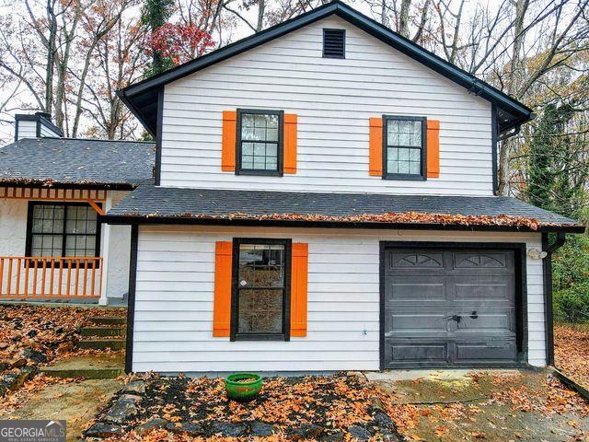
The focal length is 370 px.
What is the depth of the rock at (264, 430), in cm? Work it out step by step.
Edge pixels: (250, 428), (274, 430)
Physical span ≈ 28.9 cm
Span in the image = √((274 - 250)² + (430 - 428)²) = 24 px
Depth = focal length × physical span / span in the image = 370 × 28.9 / 24 = 445.5 cm
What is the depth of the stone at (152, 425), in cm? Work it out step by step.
Edge pixels: (136, 430), (167, 420)
Physical span ≈ 38.6 cm
Span in the image = √((167 - 136)² + (430 - 420)²) = 33 px
Depth = focal length × physical span / span in the image = 370 × 38.6 / 33 = 432.8 cm
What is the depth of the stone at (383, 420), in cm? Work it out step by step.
Edge pixels: (373, 413), (393, 426)
Physical span ≈ 30.5 cm
Span in the image = √((393 - 373)² + (426 - 413)²) = 24 px
Depth = focal length × physical span / span in the image = 370 × 30.5 / 24 = 470.2 cm
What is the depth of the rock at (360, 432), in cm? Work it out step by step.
Edge pixels: (347, 428), (370, 437)
Physical span ≈ 28.7 cm
Span in the image = √((370 - 347)² + (437 - 428)²) = 25 px
Depth = focal length × physical span / span in the image = 370 × 28.7 / 25 = 424.8 cm
